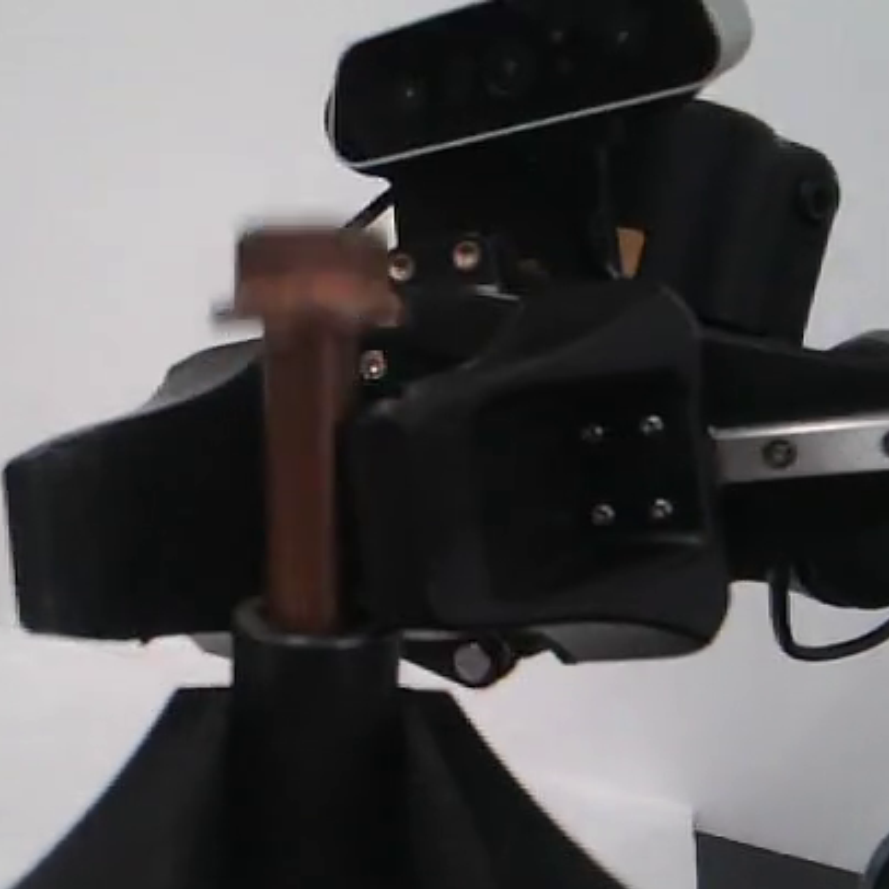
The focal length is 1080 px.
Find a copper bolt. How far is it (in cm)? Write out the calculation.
Pixel: (305, 436)
Opposite edges: (316, 226), (316, 633)
Apparent span = 633 - 226 = 407 px
True span ≈ 3.8 cm
Depth = focal length · true span / apparent span = 1080 · 3.8 / 407 = 10.1 cm
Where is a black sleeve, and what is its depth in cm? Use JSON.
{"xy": [314, 660], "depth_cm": 10.1}
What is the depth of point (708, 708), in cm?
71.5
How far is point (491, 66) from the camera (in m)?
0.18
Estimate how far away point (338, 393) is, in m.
0.10
